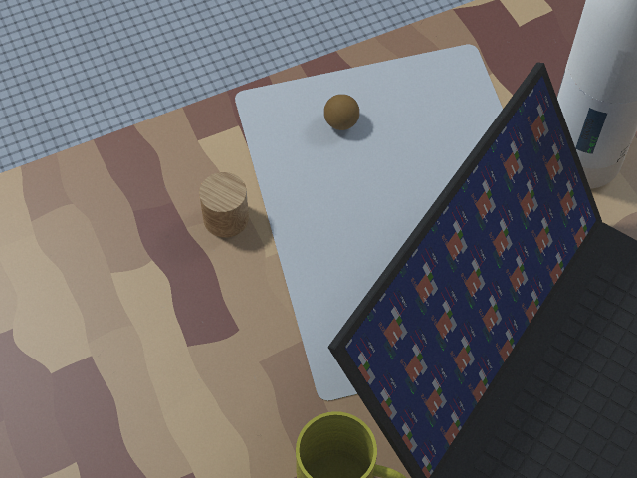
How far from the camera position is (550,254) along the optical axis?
1188 mm

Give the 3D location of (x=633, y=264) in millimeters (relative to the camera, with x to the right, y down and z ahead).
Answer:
(324, 26, 1225)

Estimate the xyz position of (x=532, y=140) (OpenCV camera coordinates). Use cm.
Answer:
(20.3, -9.3, 112.6)

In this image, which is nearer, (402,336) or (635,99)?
(402,336)

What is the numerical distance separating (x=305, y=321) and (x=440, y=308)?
0.609ft

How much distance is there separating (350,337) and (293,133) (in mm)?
394

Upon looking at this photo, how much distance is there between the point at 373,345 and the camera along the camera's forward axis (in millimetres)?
1005

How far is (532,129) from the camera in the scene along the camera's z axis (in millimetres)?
1122

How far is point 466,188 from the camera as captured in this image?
106.1 cm

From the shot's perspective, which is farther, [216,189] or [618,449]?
[216,189]

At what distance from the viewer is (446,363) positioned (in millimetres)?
1089

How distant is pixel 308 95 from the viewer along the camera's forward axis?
1344 mm

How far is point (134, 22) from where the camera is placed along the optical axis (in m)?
2.297

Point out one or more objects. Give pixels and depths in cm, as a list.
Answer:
- cylinder (224, 204): 121.2 cm

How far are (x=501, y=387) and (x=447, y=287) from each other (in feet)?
0.487

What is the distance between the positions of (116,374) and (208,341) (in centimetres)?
9.6

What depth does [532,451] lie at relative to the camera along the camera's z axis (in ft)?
3.686

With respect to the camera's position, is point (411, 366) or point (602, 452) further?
point (602, 452)
